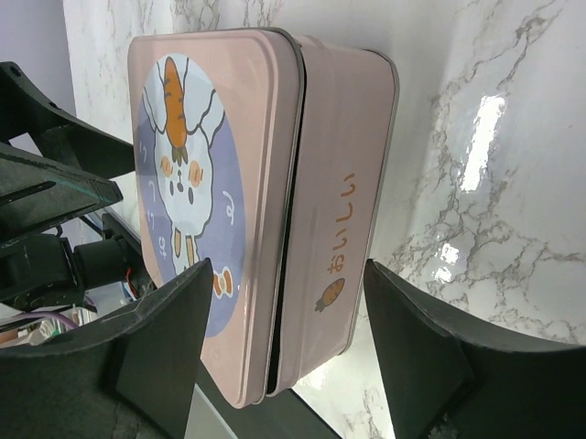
Give me the depth of point [185, 180]. Reply in plain English.
That's 197mm.
How far back from the lens is point [417, 409]? Reply in plain English.
Around 89mm.
Report the depth value at point [158, 123]. Reply in plain English.
That's 217mm.
How far back from the lens is point [157, 105]? Reply in plain English.
The depth is 215mm.
